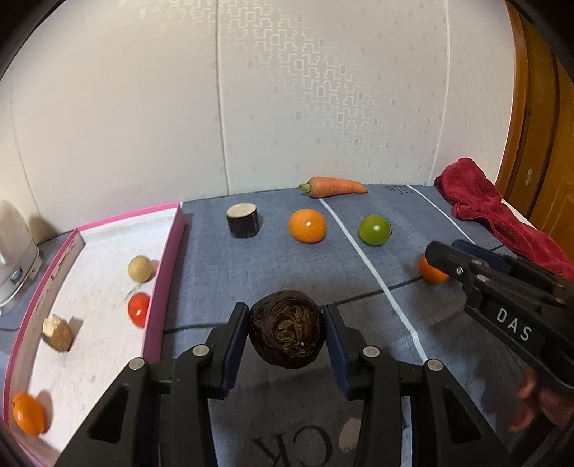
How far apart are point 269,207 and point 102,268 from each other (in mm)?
229

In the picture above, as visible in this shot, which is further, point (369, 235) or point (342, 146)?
point (342, 146)

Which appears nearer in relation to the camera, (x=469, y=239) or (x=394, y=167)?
(x=469, y=239)

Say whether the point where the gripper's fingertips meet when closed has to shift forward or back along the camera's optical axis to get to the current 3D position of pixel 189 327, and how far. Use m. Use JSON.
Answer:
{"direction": "forward", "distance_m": 0.020}

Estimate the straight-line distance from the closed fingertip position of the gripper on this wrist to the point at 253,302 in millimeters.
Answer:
49

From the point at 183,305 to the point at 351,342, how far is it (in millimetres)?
140

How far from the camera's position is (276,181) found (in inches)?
12.41

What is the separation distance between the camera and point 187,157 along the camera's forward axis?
26.0 cm

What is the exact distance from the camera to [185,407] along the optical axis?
0.154ft

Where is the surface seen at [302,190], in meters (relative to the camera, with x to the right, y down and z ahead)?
(0.024, -0.082, 0.294)

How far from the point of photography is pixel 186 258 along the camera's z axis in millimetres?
209

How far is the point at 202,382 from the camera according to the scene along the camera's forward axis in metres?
0.063

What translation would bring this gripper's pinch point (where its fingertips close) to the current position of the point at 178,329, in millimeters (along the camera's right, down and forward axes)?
(-82, 26, 18)

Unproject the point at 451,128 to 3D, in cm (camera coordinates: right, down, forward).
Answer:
(33.6, -24.6, 29.8)

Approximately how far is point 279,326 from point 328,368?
0.059 metres

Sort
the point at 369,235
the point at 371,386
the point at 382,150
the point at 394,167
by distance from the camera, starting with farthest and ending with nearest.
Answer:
1. the point at 394,167
2. the point at 382,150
3. the point at 369,235
4. the point at 371,386

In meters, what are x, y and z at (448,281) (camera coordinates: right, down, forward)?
(0.170, 0.032, 0.181)

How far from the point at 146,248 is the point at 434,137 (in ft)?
1.655

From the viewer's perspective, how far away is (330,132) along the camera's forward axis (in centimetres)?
28.0

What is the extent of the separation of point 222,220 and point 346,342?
0.721 feet

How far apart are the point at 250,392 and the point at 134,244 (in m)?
0.219

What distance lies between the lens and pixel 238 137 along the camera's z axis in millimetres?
261

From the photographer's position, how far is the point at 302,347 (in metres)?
0.096

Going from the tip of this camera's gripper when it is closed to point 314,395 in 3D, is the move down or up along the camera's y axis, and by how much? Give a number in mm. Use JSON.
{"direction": "down", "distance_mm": 56}

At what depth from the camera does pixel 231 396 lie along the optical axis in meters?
0.114

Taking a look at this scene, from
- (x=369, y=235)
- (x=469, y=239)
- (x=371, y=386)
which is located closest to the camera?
(x=371, y=386)

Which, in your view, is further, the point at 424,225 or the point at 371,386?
the point at 424,225
